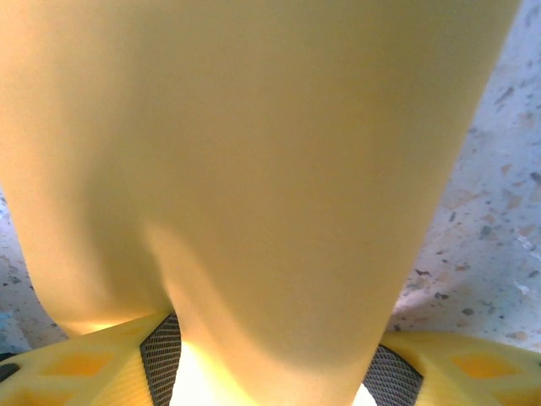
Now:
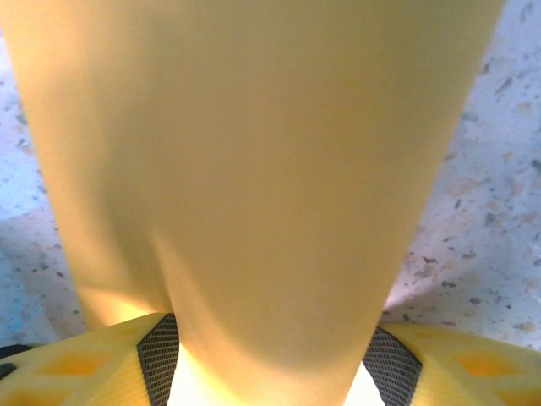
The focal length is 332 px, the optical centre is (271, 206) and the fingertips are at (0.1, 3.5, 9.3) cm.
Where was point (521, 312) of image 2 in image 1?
[514, 322]
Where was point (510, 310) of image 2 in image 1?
[503, 321]
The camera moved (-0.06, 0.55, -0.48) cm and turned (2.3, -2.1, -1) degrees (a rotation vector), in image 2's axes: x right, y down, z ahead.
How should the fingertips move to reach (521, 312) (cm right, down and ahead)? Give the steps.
Same point in image 1: (514, 322)
Lens distortion: small
With the camera's turn undone = (514, 322) rotated by (-2.3, 2.1, 1) degrees = (535, 345)
Parallax in y = 345 - 312 = 33 px
Pixels from centre = 345 - 206 = 139 px
Depth = (focal length × move down - pixels from centre × move ahead) / parallax = (332 × 0.55 - 139 × (-0.48)) / 33 = (182.6 - (-66.72)) / 33 = 249.32 / 33 = 7.6 cm
Right of the camera = (x - centre x) × depth / focal length = (521 - 271) × 7.6 / 332 = 5.7 cm
Down from the camera = (y - centre y) × depth / focal length = (312 - 206) × 7.6 / 332 = 2.4 cm
Offset = (right, down, depth) - fingertips = (5.7, 2.4, 7.6) - (0.1, 3.5, 9.3) = (5.6, -1.1, -1.7) cm
Is that point where the fingertips would close? no
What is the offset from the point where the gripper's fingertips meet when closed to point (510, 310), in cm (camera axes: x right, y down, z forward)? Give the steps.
Same point in image 1: (503, 321)
Lens distortion: small
With the camera's turn undone = (503, 321) rotated by (-2.3, 2.1, 1) degrees = (523, 344)
Parallax in y = 344 - 310 = 34 px
Pixels from centre = 344 - 206 = 138 px
Depth = (focal length × move down - pixels from centre × move ahead) / parallax = (332 × 0.55 - 138 × (-0.48)) / 34 = (182.6 - (-66.24)) / 34 = 248.84 / 34 = 7.3 cm
Right of the camera = (x - centre x) × depth / focal length = (510 - 271) × 7.3 / 332 = 5.3 cm
Down from the camera = (y - centre y) × depth / focal length = (310 - 206) × 7.3 / 332 = 2.3 cm
Offset = (right, down, depth) - fingertips = (5.3, 2.3, 7.3) - (0.1, 3.5, 9.3) = (5.2, -1.2, -2.0) cm
Is that point where the fingertips would close? no
